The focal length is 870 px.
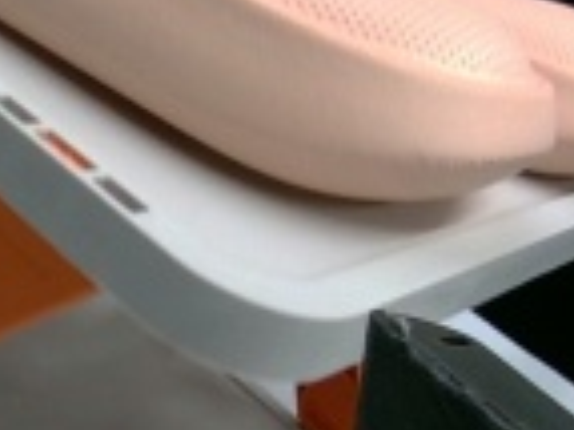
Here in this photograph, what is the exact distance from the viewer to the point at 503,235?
18.9cm

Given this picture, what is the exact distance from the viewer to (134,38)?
161mm

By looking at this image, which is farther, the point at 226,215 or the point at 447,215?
the point at 447,215

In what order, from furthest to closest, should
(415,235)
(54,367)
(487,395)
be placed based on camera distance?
(54,367)
(415,235)
(487,395)

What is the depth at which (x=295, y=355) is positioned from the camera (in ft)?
0.41

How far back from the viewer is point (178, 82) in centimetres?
15.9

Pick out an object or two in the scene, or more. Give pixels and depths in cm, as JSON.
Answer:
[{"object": "shelf", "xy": [122, 215], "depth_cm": 12.6}]

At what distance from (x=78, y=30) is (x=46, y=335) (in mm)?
230

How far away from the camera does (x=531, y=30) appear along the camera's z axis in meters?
0.24

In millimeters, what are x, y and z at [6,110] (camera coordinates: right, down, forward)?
(-45, -17, 139)

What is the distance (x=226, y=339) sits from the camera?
0.12m

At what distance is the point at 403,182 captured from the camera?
16.6cm

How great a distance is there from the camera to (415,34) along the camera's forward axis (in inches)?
6.44

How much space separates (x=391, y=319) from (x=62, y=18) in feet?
0.32

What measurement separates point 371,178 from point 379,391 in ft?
0.23

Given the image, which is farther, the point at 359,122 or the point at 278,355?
the point at 359,122

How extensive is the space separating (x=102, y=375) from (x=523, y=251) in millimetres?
221

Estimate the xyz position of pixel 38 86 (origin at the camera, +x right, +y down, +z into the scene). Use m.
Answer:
(-0.047, -0.025, 0.162)
